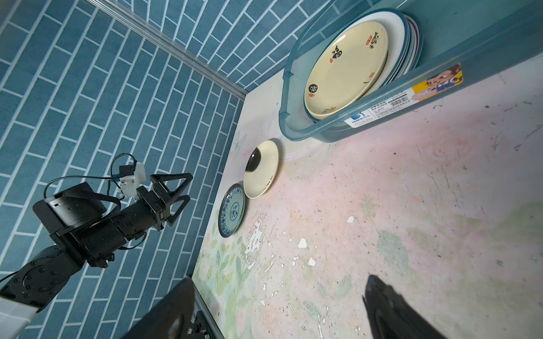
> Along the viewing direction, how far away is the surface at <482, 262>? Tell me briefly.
Measured from the camera, the surface at <482, 262> is 17.6 centimeters away.
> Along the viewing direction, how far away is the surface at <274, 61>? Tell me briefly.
Measured from the camera, the surface at <274, 61> is 63.1 centimeters away.
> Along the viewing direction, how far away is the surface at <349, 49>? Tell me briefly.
Measured from the camera, the surface at <349, 49> is 32.9 centimeters away.
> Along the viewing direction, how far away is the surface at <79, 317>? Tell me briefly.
Measured from the camera, the surface at <79, 317> is 55.6 centimeters away.
